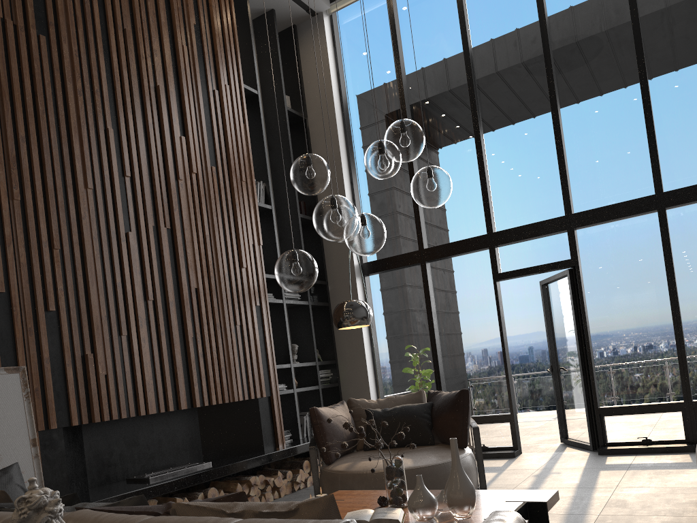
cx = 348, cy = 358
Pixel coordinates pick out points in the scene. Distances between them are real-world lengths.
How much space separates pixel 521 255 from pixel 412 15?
10.7 ft

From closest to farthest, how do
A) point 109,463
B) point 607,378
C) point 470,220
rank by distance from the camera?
point 109,463 → point 607,378 → point 470,220

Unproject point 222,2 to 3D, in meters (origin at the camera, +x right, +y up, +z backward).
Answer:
(-1.33, 3.76, -6.29)

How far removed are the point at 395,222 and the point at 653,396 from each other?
356 cm

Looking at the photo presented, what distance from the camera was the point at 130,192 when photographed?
4989 mm

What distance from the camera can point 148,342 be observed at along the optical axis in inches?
196

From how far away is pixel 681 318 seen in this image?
231 inches

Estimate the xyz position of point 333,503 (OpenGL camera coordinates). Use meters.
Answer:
(-0.04, -0.36, -1.48)

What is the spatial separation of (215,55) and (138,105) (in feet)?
4.66

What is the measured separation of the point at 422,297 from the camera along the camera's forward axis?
7.31 m

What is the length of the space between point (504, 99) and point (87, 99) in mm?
4379

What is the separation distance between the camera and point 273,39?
741 cm

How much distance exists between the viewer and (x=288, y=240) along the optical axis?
7412 mm

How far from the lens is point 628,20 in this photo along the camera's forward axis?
6.00 meters

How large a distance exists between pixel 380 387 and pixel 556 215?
2.90 metres

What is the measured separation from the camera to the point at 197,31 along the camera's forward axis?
5940mm

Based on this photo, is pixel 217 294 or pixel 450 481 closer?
pixel 450 481

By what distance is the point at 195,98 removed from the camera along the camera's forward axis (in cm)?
579

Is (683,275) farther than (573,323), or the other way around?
(573,323)

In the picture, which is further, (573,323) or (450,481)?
(573,323)

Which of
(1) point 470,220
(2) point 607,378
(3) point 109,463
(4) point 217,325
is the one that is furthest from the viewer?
(1) point 470,220

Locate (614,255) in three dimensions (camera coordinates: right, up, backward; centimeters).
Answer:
(276, 106, -616)

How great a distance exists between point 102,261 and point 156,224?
0.71 meters
